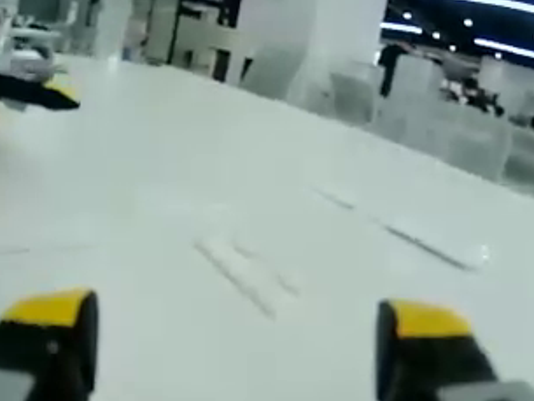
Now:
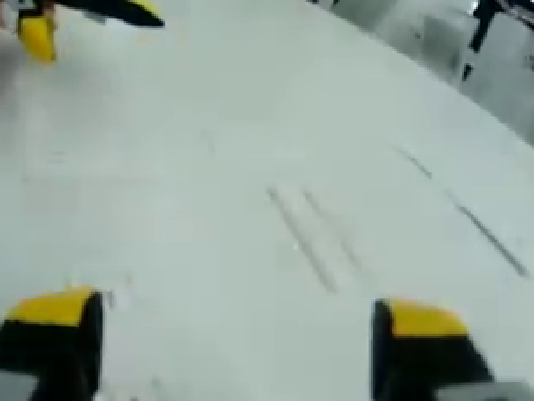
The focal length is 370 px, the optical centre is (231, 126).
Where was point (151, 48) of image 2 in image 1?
[71, 130]
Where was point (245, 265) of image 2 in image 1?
[185, 306]
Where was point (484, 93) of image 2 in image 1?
[400, 134]
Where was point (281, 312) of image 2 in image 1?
[228, 341]
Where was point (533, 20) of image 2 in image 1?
[437, 55]
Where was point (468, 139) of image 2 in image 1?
[387, 172]
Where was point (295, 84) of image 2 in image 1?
[209, 153]
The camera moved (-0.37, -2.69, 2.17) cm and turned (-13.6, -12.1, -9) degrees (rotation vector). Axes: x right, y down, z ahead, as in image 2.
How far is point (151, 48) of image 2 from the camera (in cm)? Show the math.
Same point in image 1: (71, 130)
Lens distortion: too large to triangulate
Estimated depth: about 49.1 cm
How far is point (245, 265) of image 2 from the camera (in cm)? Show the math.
Same point in image 1: (185, 306)
Lens distortion: too large to triangulate
Estimated depth: about 21.6 cm
